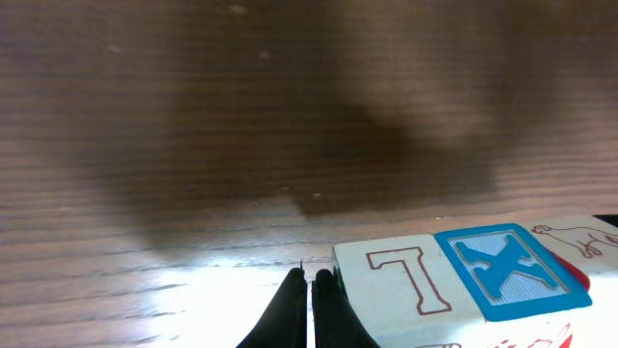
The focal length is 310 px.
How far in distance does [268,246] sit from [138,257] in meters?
0.048

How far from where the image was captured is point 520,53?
141mm

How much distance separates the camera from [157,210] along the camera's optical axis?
115mm

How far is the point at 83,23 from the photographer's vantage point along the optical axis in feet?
0.332

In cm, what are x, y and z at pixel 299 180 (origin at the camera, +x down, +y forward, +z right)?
(0.2, 12.6, -0.5)

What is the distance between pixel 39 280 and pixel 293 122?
107 millimetres

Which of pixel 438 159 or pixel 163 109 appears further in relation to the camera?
pixel 438 159

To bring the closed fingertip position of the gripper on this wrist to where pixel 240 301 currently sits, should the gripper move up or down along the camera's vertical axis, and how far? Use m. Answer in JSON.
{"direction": "down", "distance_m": 0.018}

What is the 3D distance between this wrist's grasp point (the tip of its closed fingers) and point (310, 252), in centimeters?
3.6

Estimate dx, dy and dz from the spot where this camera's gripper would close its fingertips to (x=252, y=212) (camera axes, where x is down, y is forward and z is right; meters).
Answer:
(-0.019, 0.028, -0.022)

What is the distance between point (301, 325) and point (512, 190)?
13.1cm

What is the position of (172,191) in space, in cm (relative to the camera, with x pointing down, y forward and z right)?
(0.6, 11.5, -5.1)

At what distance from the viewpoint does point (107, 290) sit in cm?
11.5

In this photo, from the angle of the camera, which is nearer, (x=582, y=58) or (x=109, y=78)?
(x=109, y=78)

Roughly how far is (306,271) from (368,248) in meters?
0.054

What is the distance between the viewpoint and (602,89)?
15.5 centimetres

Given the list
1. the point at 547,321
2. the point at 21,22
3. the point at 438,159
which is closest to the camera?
the point at 547,321

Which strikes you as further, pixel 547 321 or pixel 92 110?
pixel 92 110

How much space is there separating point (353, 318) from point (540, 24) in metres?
0.157

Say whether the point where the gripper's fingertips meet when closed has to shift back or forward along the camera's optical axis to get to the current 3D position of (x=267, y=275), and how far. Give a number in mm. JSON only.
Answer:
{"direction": "forward", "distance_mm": 33}

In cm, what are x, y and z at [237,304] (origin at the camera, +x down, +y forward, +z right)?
(5.3, 12.7, -3.0)

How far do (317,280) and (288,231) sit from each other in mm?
46

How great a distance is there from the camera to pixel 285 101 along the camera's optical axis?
0.120m

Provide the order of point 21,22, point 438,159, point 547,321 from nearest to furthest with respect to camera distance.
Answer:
point 547,321, point 21,22, point 438,159

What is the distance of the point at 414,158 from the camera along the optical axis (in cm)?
13.6

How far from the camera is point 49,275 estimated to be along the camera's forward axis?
110mm

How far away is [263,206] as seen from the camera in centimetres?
12.4
